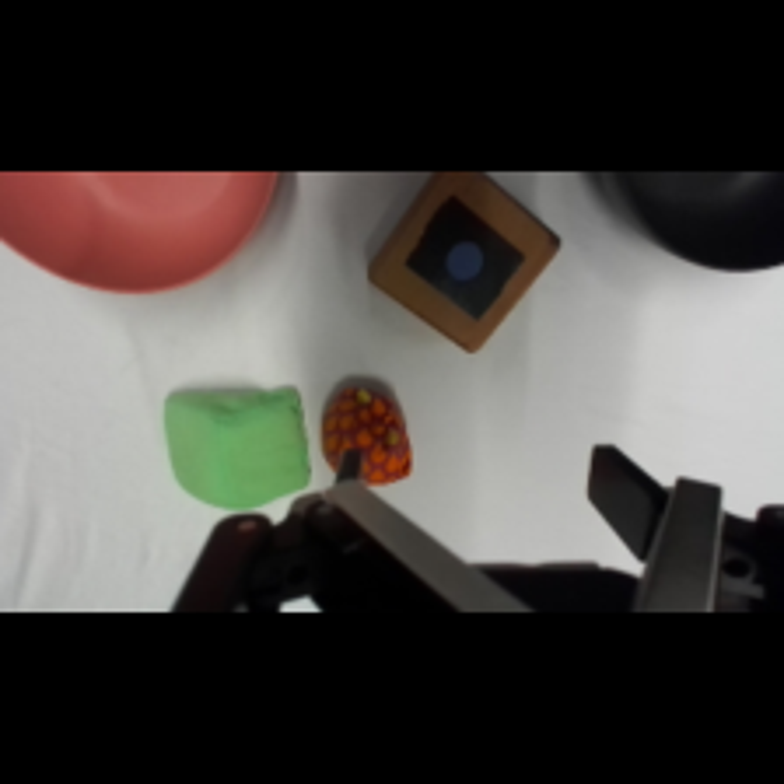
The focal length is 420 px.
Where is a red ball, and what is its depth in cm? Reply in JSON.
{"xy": [365, 432], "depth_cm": 28.9}
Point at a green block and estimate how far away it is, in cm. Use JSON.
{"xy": [239, 446], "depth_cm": 29.3}
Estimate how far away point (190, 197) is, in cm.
27.4
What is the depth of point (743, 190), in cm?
28.1
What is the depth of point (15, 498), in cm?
34.1
